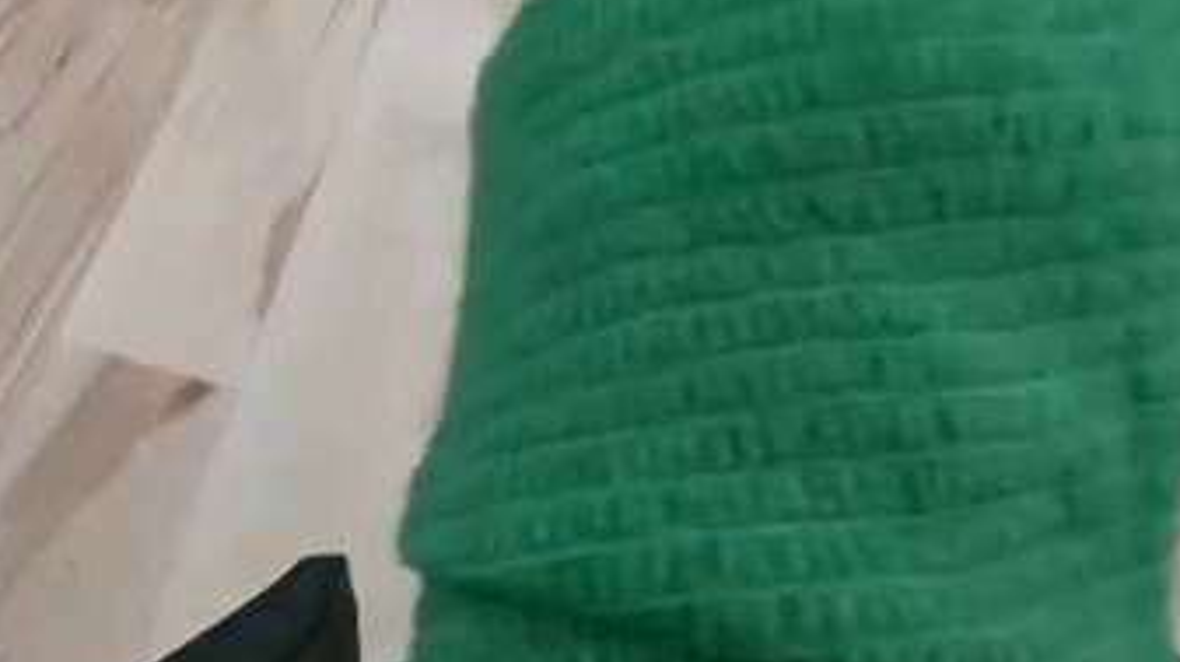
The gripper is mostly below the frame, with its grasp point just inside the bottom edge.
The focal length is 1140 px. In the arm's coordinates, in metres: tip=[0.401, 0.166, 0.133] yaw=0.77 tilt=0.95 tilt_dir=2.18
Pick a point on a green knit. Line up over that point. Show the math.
Green knit: at (838, 401)
Where the gripper would land: (627, 620)
Offset right in the image: about -0.003 m
Offset up in the image: about -0.008 m (measured parallel to the ground, though from here the point appears above the landing spot)
Image right, in the arm's axes = (cos(yaw), sin(yaw)) = (cos(0.77), sin(0.77)) = (0.718, 0.696)
Image up, in the arm's axes = (-sin(yaw), cos(yaw)) = (-0.696, 0.718)
Move = offset right * image right + offset up * image up = -0.003 * (0.718, 0.696) + (-0.008) * (-0.696, 0.718) = (0.003, -0.008) m
Target = tip + move = (0.401, 0.166) + (0.003, -0.008) = (0.404, 0.158) m
Length of the move = sqrt(0.003^2 + (-0.008)^2) = 0.009 m
Lined up to begin with (within 0.02 m)? 0.009 < 0.02, so yes
